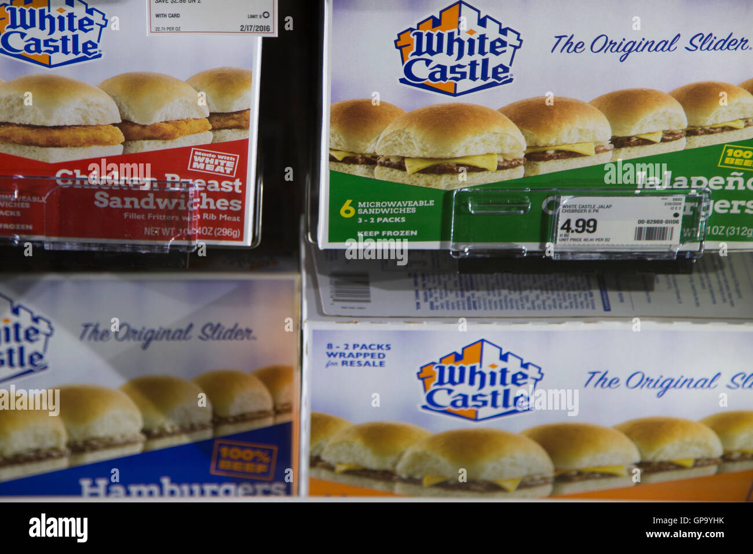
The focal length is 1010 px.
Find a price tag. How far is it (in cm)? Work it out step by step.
Pixel: (619, 222)
Opposite edges: (557, 223), (680, 221)
Size in pixels = √((680 - 557)² + (223 - 221)²) = 123 px
Actual size ≈ 5.9 cm
Distance from the camera = focal length × actual size / size in pixels = 1010 × 5.9 / 123 = 48.4 cm
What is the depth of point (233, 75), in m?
0.469
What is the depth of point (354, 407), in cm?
51.5
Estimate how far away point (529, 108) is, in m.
0.472
